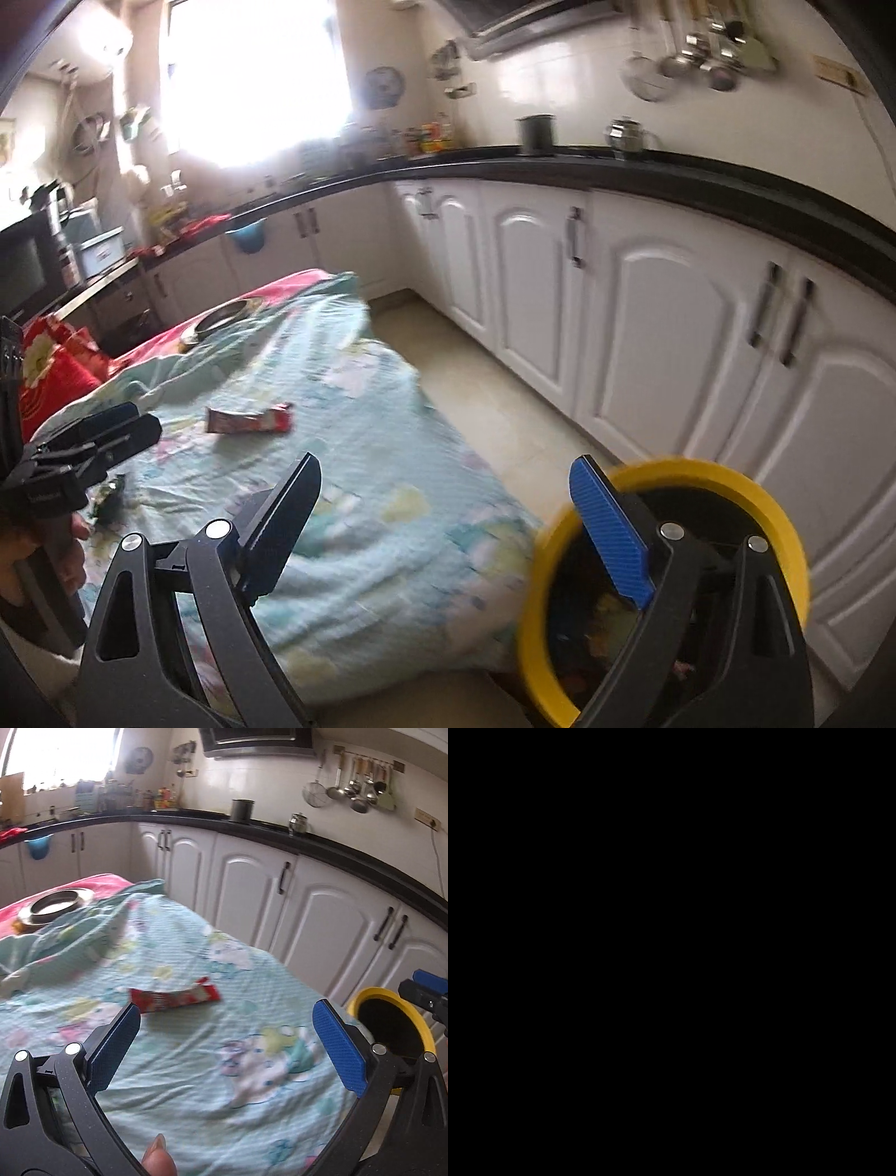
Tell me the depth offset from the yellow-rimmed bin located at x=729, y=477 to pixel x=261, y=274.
1.19 meters
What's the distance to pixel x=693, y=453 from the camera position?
0.52 meters
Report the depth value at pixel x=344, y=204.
1.46 meters
